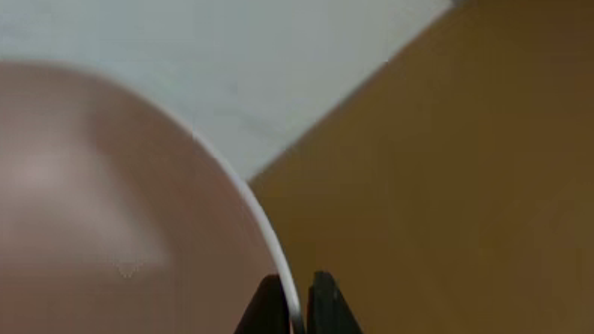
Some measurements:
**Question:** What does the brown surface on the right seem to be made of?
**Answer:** Possibly wood

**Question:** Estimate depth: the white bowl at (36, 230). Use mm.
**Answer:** Its depth is about 145 mm.

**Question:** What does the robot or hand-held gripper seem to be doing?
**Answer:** It seems to be gripping or about to grip the rim of a dish.

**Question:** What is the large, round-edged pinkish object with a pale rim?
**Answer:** A bowl or plate

